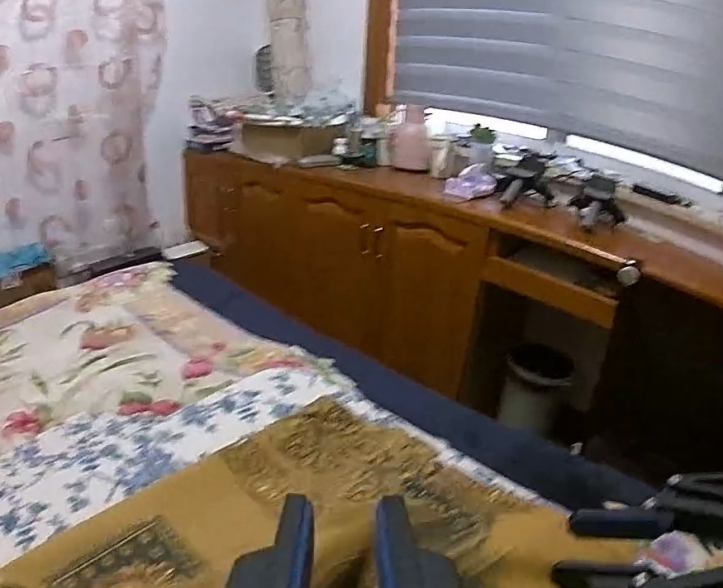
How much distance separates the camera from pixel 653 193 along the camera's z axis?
136.1 centimetres

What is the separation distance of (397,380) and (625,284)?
49.0cm

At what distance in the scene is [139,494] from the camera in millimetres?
335

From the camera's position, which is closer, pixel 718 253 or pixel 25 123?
pixel 718 253

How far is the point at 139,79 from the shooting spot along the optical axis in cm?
185.1

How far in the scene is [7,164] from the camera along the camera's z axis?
1.571 meters

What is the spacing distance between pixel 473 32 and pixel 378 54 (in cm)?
41.2

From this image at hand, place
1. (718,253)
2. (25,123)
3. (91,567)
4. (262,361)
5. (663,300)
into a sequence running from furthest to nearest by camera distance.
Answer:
(25,123) > (718,253) > (262,361) > (663,300) > (91,567)

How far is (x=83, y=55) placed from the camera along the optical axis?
5.395 feet

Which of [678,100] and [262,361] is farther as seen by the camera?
[678,100]

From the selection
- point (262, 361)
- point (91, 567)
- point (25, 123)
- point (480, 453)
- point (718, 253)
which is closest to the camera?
point (91, 567)

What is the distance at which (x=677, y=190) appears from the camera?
1.372 meters

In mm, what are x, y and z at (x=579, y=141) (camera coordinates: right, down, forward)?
(722, -536, 1544)

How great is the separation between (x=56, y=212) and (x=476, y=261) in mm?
1610

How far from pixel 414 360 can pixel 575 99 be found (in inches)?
40.64

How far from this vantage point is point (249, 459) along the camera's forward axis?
384 millimetres

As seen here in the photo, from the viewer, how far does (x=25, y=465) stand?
1.185ft

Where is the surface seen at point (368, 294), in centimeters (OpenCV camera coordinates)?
(2.2, -0.1, 167.4)

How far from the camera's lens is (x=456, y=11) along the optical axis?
5.450 ft

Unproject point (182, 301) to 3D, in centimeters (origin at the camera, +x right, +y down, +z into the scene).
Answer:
(-47.1, 1.0, 128.2)

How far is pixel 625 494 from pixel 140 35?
2251 mm

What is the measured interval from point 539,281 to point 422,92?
98.9 centimetres

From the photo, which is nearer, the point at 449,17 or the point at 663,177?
the point at 663,177
